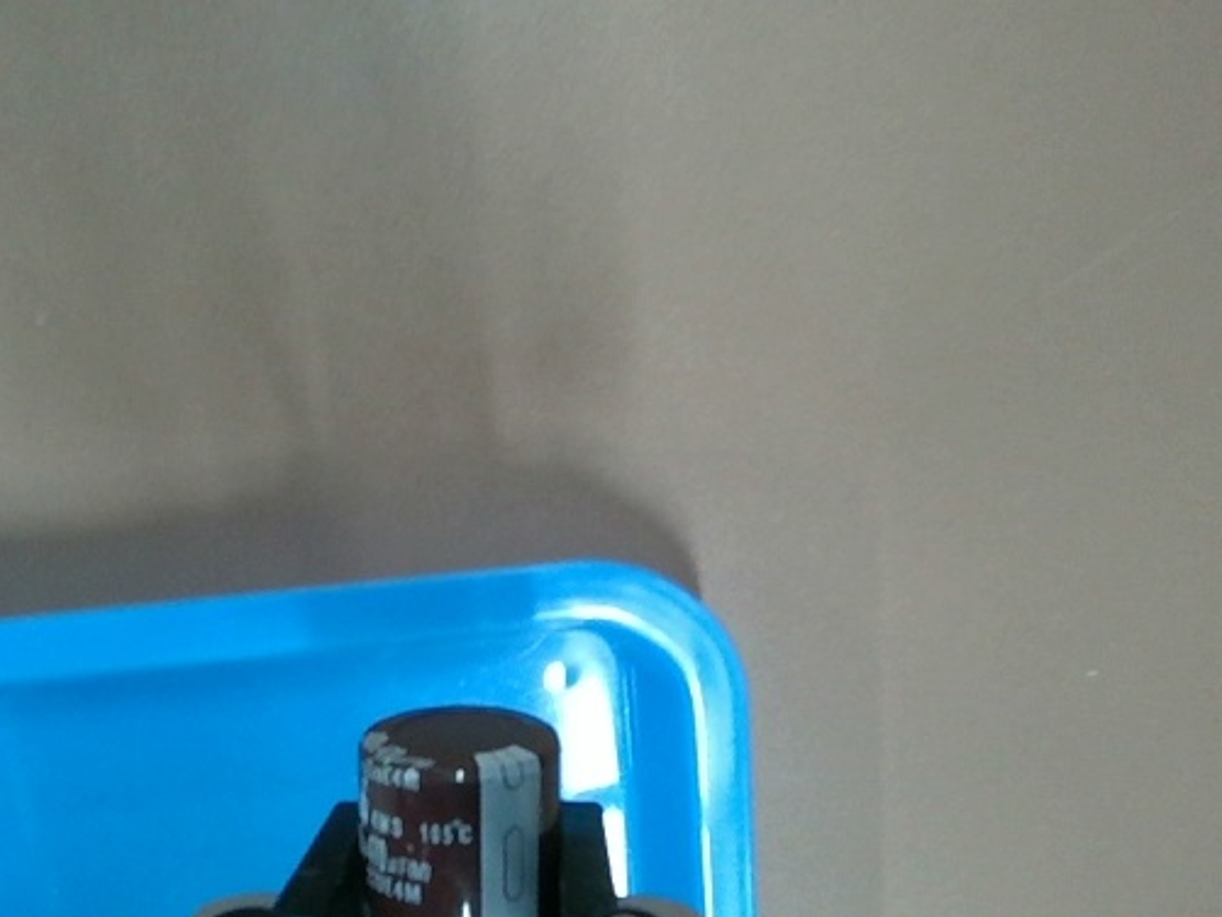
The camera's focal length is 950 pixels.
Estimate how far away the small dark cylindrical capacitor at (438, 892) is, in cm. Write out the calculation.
Actual size ≈ 2.7 cm
Endpoints: (367, 892), (557, 892)
Size in pixels = 557 − 367 = 190 px
Distance = focal length × actual size / size in pixels = 950 × 2.7 / 190 = 13.5 cm
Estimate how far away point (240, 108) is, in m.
0.203
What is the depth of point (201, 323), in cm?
21.3
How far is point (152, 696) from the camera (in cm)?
23.2
